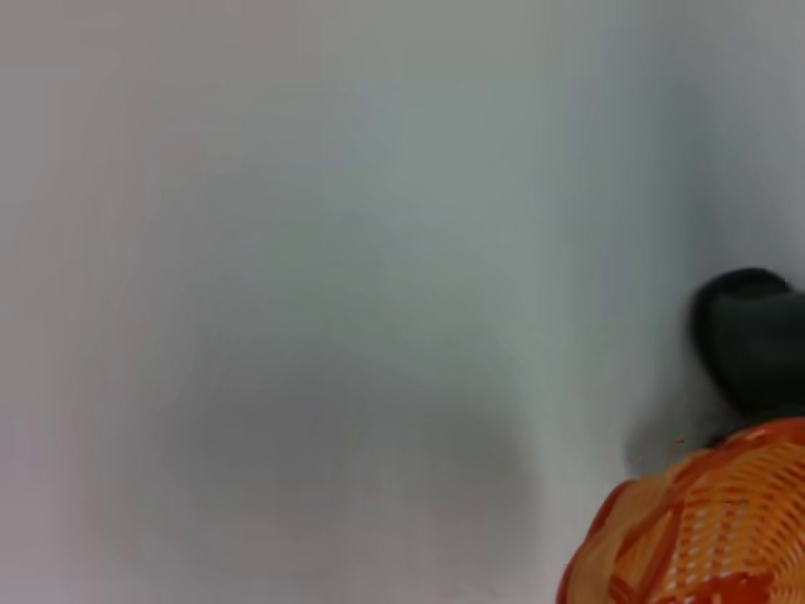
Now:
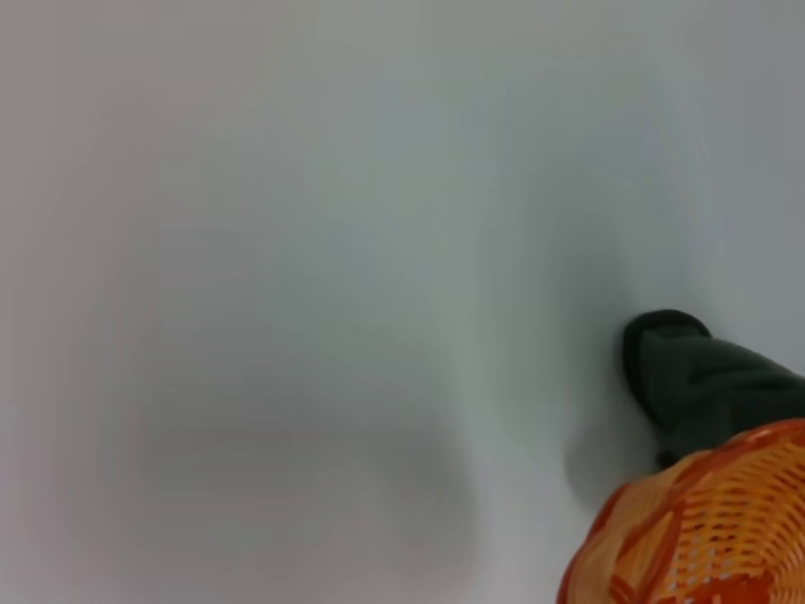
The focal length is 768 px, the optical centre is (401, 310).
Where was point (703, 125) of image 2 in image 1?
out of view
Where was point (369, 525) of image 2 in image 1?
[471, 468]
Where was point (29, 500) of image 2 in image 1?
[135, 421]
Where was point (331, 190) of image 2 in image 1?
[444, 121]
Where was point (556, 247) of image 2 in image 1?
[676, 191]
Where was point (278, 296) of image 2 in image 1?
[387, 229]
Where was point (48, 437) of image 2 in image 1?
[155, 359]
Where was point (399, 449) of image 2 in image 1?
[504, 393]
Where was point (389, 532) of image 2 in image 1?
[491, 477]
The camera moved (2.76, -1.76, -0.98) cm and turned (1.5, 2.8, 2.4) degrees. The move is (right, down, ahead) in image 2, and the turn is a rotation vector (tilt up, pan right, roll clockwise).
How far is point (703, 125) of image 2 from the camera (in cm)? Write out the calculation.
Match in image 1: out of view, so can't triangulate
Depth ≈ 35.5 cm
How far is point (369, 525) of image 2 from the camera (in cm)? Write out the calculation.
Match in image 1: (471, 468)
Lens distortion: small
With the camera's turn undone = (471, 468) rotated by (-1.5, -2.8, -2.4) degrees = (441, 486)
Parallax in x = 441 - 369 = 72 px
Pixels from centre = 441 - 401 = 40 px
Depth = (focal length × move right - pixels from centre × move ahead) / parallax = (768 × 2.76 - 40 × (-0.98)) / 72 = (2119.68 - (-39.2)) / 72 = 2158.88 / 72 = 30.0 cm
